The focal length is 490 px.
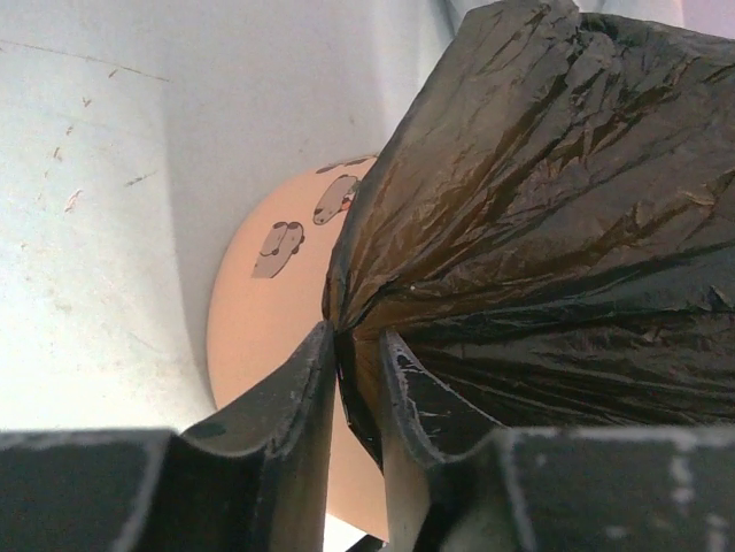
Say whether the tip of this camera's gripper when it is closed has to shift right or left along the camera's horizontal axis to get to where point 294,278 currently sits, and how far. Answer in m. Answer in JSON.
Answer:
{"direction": "left", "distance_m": 0.027}

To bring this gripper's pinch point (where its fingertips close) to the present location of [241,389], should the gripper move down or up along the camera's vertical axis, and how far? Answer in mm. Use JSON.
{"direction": "down", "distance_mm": 36}

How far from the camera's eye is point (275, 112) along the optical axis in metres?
0.300

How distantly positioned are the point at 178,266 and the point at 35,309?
0.224 feet

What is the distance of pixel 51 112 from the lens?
19.7cm

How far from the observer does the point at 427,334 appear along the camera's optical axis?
0.143 metres

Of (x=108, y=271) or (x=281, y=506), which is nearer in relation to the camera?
(x=281, y=506)

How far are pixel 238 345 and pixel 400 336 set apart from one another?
0.418 ft

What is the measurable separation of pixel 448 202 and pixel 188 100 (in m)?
0.169

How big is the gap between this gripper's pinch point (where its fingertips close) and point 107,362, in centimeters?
13.3

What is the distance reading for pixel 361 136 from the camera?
374 mm

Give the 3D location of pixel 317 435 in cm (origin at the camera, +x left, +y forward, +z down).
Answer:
(1.1, 10.3, 3.3)

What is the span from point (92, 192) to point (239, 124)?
95 mm

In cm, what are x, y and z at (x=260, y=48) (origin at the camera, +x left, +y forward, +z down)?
(6.3, 28.8, -13.3)

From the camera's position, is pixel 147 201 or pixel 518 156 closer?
pixel 518 156

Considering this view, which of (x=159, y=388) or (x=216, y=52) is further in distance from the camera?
(x=216, y=52)

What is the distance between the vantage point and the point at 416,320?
14.4cm

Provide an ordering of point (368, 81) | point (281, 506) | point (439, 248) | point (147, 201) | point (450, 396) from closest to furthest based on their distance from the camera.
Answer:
point (281, 506) < point (450, 396) < point (439, 248) < point (147, 201) < point (368, 81)

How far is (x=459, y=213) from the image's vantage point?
0.479 ft

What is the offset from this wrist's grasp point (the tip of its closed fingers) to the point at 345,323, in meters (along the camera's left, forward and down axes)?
(0.002, -0.003, -0.004)

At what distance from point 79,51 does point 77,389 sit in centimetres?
14.4

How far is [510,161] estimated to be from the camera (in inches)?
5.84

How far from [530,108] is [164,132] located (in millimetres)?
174

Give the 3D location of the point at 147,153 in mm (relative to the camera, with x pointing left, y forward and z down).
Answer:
(105, 232, -58)

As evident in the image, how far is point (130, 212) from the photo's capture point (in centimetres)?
22.5

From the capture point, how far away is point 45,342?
19.7 centimetres

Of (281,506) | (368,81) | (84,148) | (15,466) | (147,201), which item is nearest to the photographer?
(15,466)
